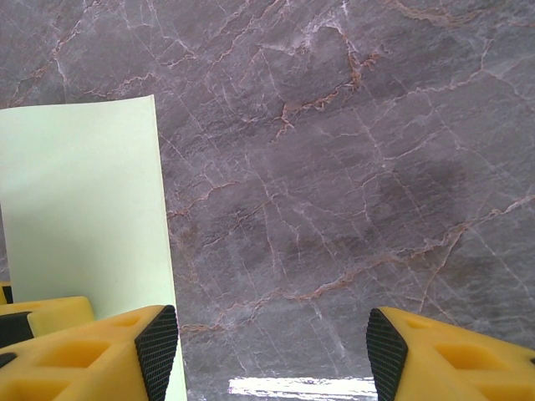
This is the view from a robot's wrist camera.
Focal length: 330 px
> From where this photo was taken, how far away is the paper near (84, 200), in millimeters? Roughly is fine. Spell it out.
one hundred seventy-four millimetres
> How far left or right of the fingertips is the paper near (84, 200), in millimeters? Roughly is fine. Spell it out.
left: one hundred millimetres
